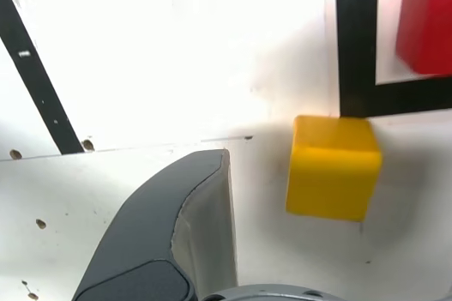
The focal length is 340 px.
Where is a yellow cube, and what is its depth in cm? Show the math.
Position in the image: (333, 167)
Edge pixels: (290, 163), (379, 172)
Size in the image = sqrt((379 - 290)**2 + (172 - 163)**2) = 89 px
True size ~ 3.8 cm
Depth = focal length * true size / size in the image = 340 * 3.8 / 89 = 14.5 cm
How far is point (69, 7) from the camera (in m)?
0.18
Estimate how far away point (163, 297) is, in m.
0.07
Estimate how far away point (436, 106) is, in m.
0.17
